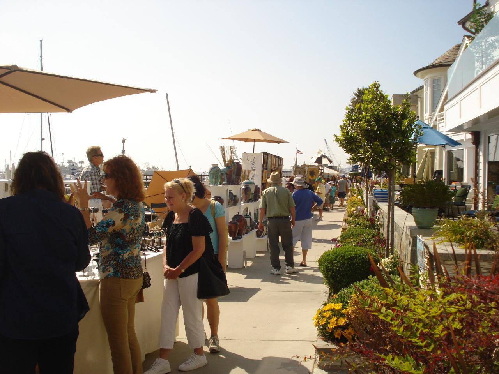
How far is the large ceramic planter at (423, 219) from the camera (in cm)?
559.8
